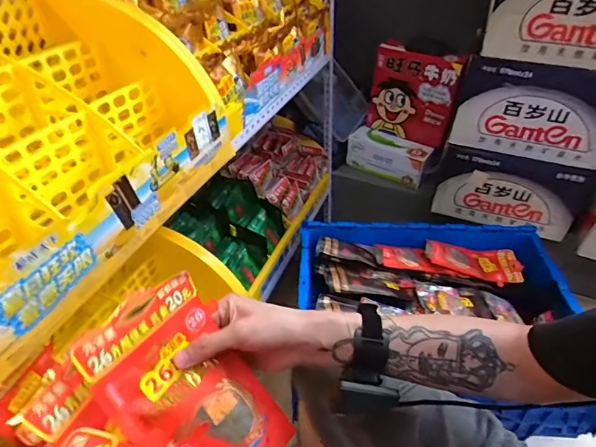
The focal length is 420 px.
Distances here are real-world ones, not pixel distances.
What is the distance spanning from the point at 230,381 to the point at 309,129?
1116 mm

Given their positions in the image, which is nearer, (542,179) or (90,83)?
(90,83)

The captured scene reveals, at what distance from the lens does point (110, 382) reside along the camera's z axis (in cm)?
34.9

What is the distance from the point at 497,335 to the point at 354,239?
686 millimetres

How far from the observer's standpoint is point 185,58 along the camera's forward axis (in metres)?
0.651

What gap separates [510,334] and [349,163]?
1122mm

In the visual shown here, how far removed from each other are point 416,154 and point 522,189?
1.145 feet

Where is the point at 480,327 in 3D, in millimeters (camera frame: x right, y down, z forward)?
(188, 108, 431)

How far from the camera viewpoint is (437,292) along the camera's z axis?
935mm

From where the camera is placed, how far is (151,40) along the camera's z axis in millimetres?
646

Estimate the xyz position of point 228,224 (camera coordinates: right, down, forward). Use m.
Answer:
(-0.177, 0.003, 1.064)

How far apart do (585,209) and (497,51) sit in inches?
19.40

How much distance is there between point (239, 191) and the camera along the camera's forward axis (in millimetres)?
1158

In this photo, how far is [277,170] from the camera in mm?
1303

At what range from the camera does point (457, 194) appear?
1.243 meters

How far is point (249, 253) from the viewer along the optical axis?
1.047 m

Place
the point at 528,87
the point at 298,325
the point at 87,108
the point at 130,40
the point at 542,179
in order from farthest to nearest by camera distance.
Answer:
the point at 542,179 > the point at 528,87 > the point at 130,40 > the point at 87,108 > the point at 298,325

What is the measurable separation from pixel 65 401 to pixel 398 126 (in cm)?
129.4

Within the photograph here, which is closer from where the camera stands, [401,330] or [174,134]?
[401,330]

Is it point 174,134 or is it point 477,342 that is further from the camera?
point 174,134

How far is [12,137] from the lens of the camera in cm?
58.4

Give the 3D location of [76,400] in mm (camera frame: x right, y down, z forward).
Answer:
(-183, 146, 345)

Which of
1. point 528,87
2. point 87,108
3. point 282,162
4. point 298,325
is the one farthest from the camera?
point 282,162
